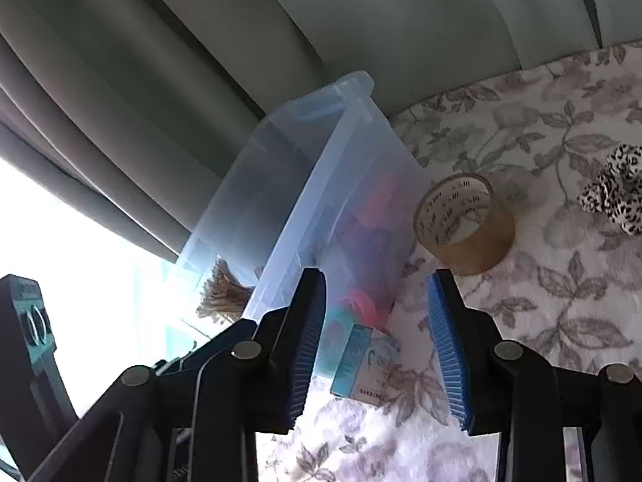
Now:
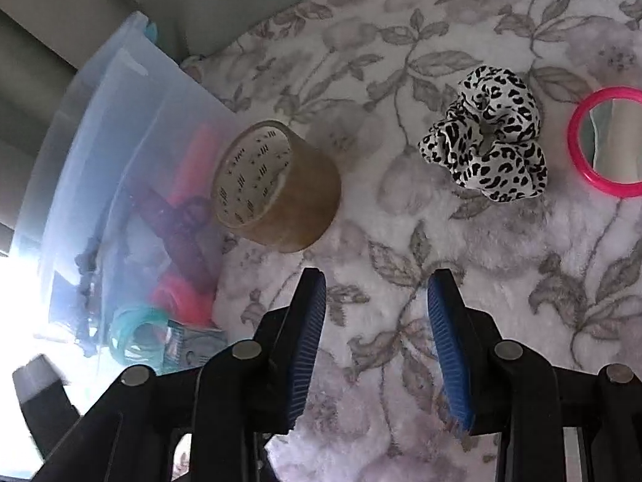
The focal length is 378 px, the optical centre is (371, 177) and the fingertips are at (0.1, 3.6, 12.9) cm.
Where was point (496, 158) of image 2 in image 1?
[635, 203]
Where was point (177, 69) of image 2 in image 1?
[387, 123]
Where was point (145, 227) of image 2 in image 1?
[339, 248]
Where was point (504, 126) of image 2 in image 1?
[638, 184]
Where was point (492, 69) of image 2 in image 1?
[630, 146]
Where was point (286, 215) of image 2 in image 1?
[475, 246]
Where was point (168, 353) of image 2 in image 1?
[349, 350]
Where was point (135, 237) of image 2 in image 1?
[330, 255]
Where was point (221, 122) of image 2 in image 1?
[406, 174]
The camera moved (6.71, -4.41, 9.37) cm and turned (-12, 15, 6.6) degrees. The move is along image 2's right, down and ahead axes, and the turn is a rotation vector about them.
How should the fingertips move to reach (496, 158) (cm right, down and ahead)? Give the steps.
Same point in image 1: (635, 203)
Lens distortion: large, but it mostly cancels out here
Corrected for the turn = (635, 203) rotated by (12, -15, -6.6) degrees = (507, 103)
Parallax in y = 103 - 158 = -55 px
Pixels from centre = 103 - 177 = -74 px
Depth = (focal length * move down - pixels from centre * move ahead) / parallax = (378 * (-4.41) - (-74) * 9.37) / (-55) = (-1666.98 - (-693.38)) / (-55) = -973.6 / (-55) = 17.7 cm
Right of the camera: about 6.1 cm
Down from the camera: about -0.9 cm
From the fingertips = (right, down, depth) - fingertips = (6.1, -0.9, 17.7) - (0.1, 3.6, 12.9) = (6.0, -4.5, 4.8) cm
Between the fingers? no
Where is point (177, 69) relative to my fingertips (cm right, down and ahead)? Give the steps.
Same point in image 1: (387, 123)
Lens distortion: too large to triangulate
Depth by eye: about 27.7 cm
Right of the camera: about -16.3 cm
Down from the camera: about -9.0 cm
From the fingertips = (right, down, depth) - fingertips = (-16.3, -9.0, 27.7) - (0.1, 3.6, 12.9) = (-16.4, -12.6, 14.8) cm
Between the fingers? no
